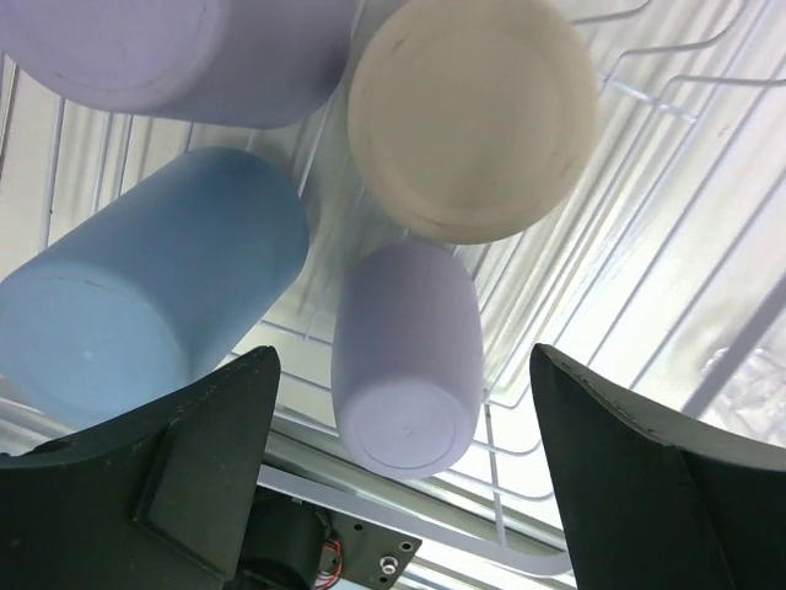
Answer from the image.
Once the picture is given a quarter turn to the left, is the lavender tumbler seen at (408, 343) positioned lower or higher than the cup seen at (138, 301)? Higher
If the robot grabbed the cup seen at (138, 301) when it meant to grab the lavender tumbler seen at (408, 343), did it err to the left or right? Left
